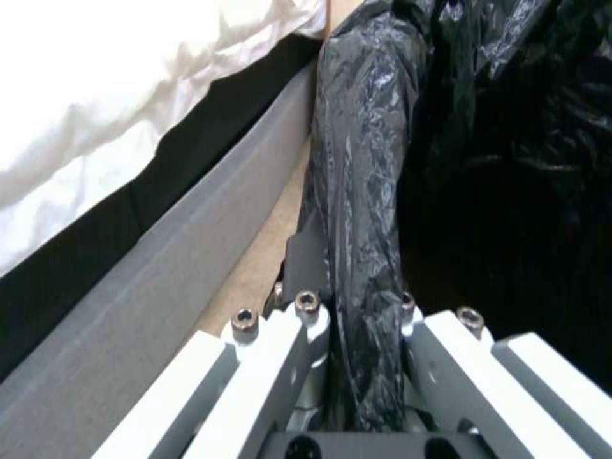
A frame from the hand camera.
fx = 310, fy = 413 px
From the camera's viewpoint, the farther of pixel (485, 87) and the black liner seen at (364, 190) is pixel (485, 87).
With pixel (553, 132) set to zero depth, pixel (107, 92) sits at 12 cm.
The camera sees pixel (488, 52) at a depth of 15 cm.
From where the picture was taken, pixel (428, 356) is about 8 cm away.
The distance from the camera to pixel (99, 138) is 30 cm.
Seen from the camera, pixel (376, 269) lies at a depth of 9 cm.
Pixel (376, 269) and the black liner seen at (364, 190) sit about 2 cm from each other.
The actual distance between pixel (485, 87) and pixel (99, 138) is close to 33 cm.
